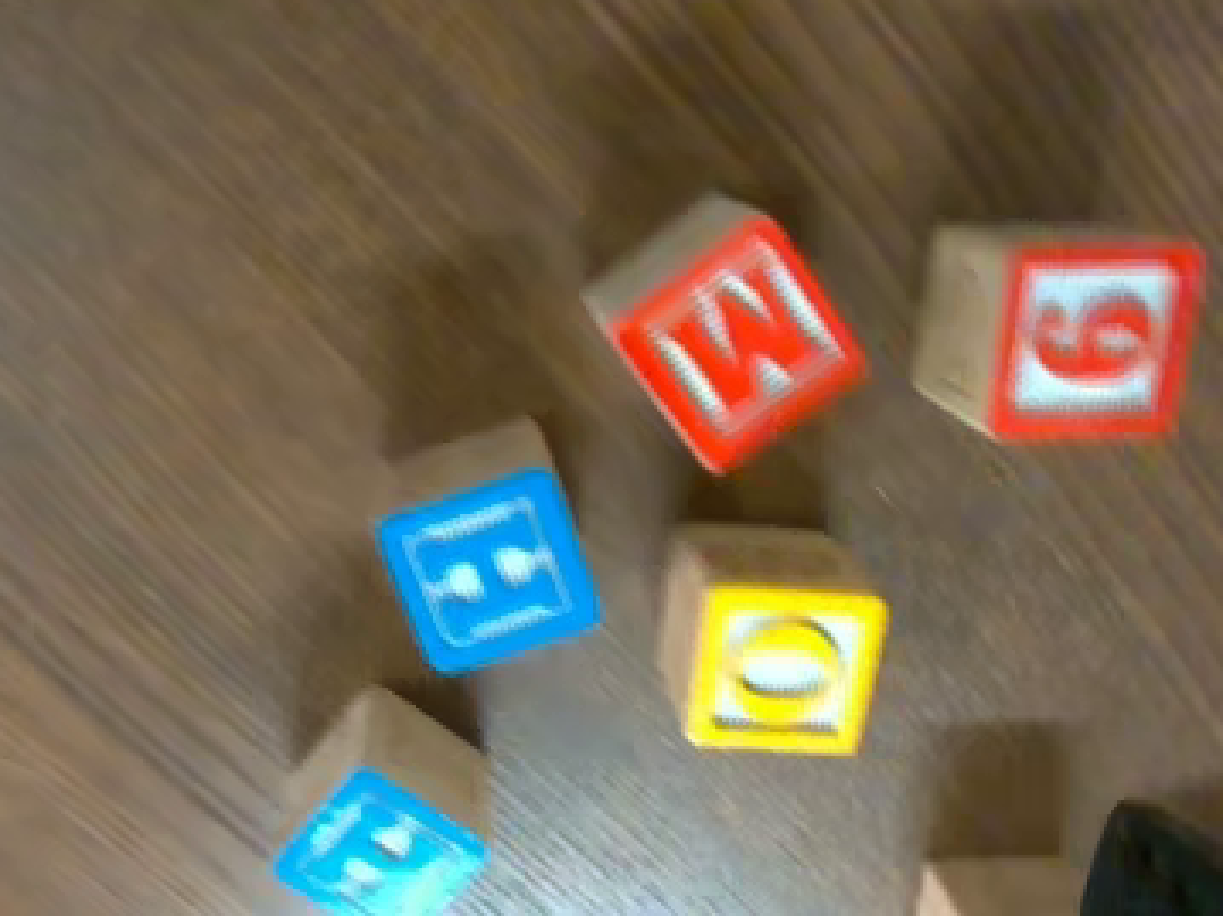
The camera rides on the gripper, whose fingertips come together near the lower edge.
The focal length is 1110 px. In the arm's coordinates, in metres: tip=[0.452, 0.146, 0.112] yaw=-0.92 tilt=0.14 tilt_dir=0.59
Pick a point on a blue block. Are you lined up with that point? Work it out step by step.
Blue block: pixel (482, 549)
Spot straight below the gripper: (463, 539)
Error right in the picture: about 0.003 m
Error up in the picture: about -0.002 m
Picture right, in the arm's axes = (cos(yaw), sin(yaw)) = (cos(-0.92), sin(-0.92)) = (0.606, -0.796)
Picture up, in the arm's axes = (-sin(yaw), cos(yaw)) = (0.796, 0.606)
Move = error right * picture right + error up * picture up = 0.003 * (0.606, -0.796) + (-0.002) * (0.796, 0.606) = (0.000, -0.004) m
Target = tip + move = (0.452, 0.146) + (0.000, -0.004) = (0.452, 0.142) m
Distance to move = sqrt(0.000^2 + (-0.004)^2) = 0.004 m
Lined up (within 0.02 m)? 0.004 < 0.02, so yes
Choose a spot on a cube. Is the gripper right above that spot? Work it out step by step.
Cube: pixel (1057, 332)
Spot straight below the gripper: (463, 539)
Error right in the picture: about 0.091 m
Error up in the picture: about 0.034 m
Picture right, in the arm's axes = (cos(yaw), sin(yaw)) = (cos(-0.92), sin(-0.92)) = (0.606, -0.796)
Picture up, in the arm's axes = (-sin(yaw), cos(yaw)) = (0.796, 0.606)
Move = error right * picture right + error up * picture up = 0.091 * (0.606, -0.796) + 0.034 * (0.796, 0.606) = (0.082, -0.052) m
Target = tip + move = (0.452, 0.146) + (0.082, -0.052) = (0.534, 0.094) m
Distance to move = sqrt(0.082^2 + (-0.052)^2) = 0.097 m
Lined up (within 0.02 m)? 0.097 >= 0.02, so no
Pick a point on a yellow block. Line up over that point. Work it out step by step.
Yellow block: pixel (785, 672)
Spot straight below the gripper: (463, 539)
Error right in the picture: about 0.055 m
Error up in the picture: about -0.025 m
Picture right, in the arm's axes = (cos(yaw), sin(yaw)) = (cos(-0.92), sin(-0.92)) = (0.606, -0.796)
Picture up, in the arm's axes = (-sin(yaw), cos(yaw)) = (0.796, 0.606)
Move = error right * picture right + error up * picture up = 0.055 * (0.606, -0.796) + (-0.025) * (0.796, 0.606) = (0.013, -0.059) m
Target = tip + move = (0.452, 0.146) + (0.013, -0.059) = (0.465, 0.087) m
Distance to move = sqrt(0.013^2 + (-0.059)^2) = 0.060 m
Lined up before moving (within 0.02 m)? 0.060 >= 0.02, so no
